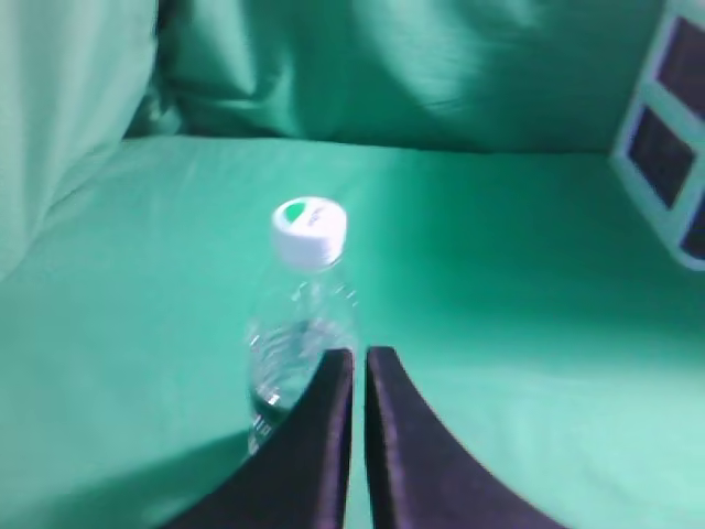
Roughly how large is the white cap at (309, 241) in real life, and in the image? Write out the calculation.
Real span ≈ 3.0 cm
Edge pixels: (309, 197), (309, 270)
Span in pixels = 270 - 197 = 73 px
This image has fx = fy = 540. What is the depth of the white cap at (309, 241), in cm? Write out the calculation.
Depth = focal length * real span / span in pixels = 540 * 3.0 / 73 = 22.2 cm
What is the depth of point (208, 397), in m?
0.38
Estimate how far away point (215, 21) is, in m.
0.61
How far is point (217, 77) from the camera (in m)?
0.65
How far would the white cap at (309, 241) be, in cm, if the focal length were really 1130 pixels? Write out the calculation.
Depth = focal length * real span / span in pixels = 1130 * 3.0 / 73 = 46.4 cm
